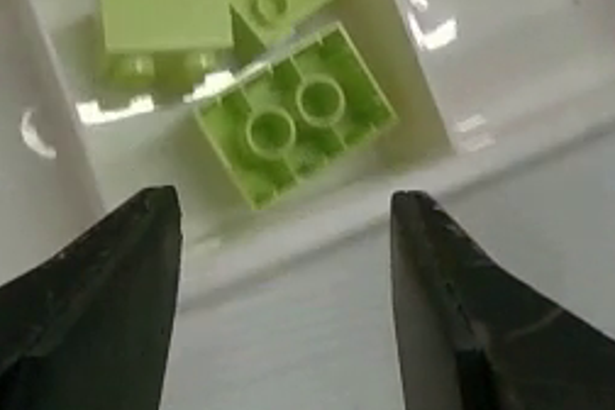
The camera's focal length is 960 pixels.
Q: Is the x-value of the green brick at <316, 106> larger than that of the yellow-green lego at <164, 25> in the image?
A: yes
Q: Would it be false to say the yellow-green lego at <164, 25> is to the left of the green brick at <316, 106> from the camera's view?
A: no
